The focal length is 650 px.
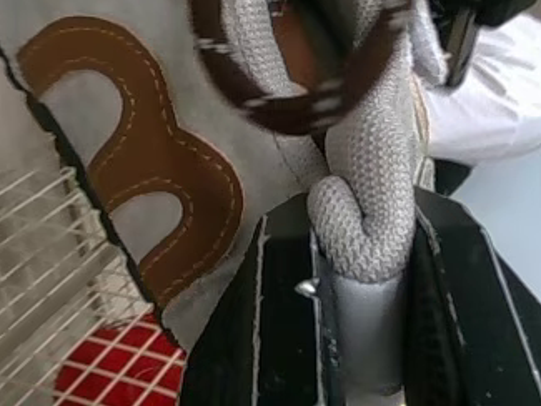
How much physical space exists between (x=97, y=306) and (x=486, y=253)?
10.92 inches

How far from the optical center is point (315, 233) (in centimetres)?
7.6

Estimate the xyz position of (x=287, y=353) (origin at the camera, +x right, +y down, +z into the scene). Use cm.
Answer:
(0.2, 1.4, 6.3)

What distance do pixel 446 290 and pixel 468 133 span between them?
779 millimetres

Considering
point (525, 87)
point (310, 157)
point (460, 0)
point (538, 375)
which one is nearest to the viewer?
point (538, 375)

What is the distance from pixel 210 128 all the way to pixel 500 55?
785mm

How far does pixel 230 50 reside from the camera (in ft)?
0.24

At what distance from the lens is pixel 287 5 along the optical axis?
0.308ft

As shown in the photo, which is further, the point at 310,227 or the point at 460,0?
the point at 460,0

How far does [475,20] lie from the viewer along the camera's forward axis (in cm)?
20.3

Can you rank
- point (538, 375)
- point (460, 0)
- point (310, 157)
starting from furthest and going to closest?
1. point (460, 0)
2. point (310, 157)
3. point (538, 375)

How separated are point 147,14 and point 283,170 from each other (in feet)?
0.12

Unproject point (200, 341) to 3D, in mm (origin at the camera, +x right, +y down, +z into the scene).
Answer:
(-7, 14, 67)

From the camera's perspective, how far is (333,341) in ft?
0.22

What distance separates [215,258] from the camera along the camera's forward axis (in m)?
0.10

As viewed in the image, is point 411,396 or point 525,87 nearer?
point 411,396

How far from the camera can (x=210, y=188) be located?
0.10 m

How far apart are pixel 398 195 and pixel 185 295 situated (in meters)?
0.05

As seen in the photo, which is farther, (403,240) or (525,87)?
(525,87)

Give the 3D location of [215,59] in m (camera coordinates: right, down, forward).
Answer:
(-0.006, -0.017, 0.075)

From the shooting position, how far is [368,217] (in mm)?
76

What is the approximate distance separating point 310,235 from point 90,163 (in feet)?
0.19

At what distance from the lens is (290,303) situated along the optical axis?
67 millimetres
